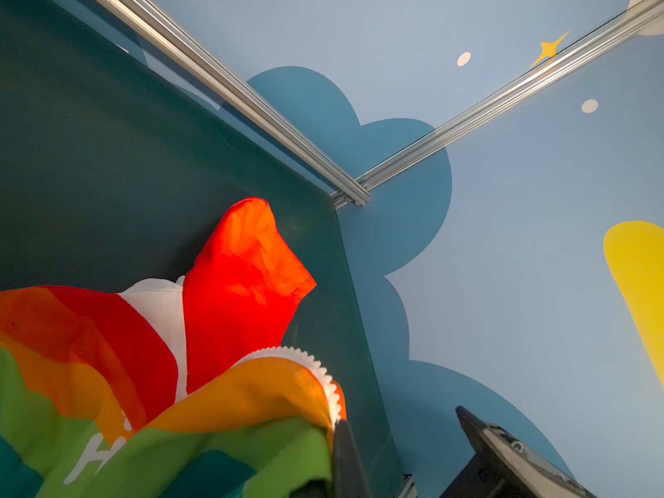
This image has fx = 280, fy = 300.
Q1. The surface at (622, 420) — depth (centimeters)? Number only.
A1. 45.8

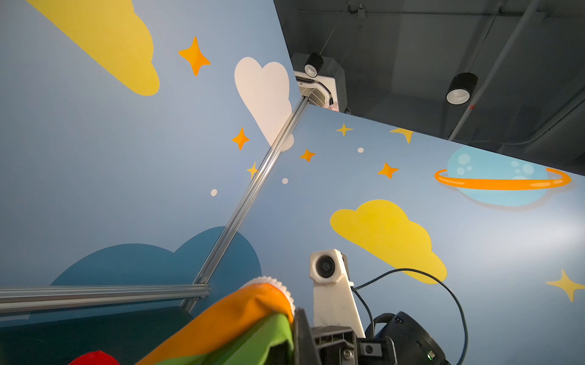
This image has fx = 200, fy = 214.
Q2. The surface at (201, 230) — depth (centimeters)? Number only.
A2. 66.5

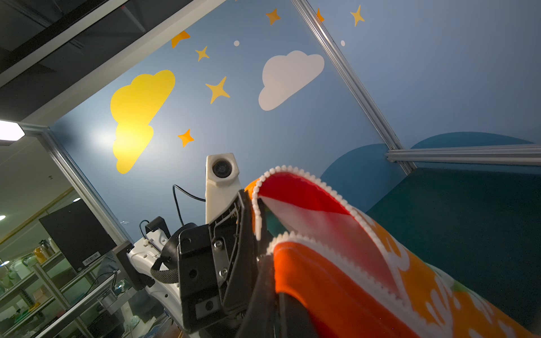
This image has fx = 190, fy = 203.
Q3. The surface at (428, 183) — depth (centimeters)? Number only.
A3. 62.2

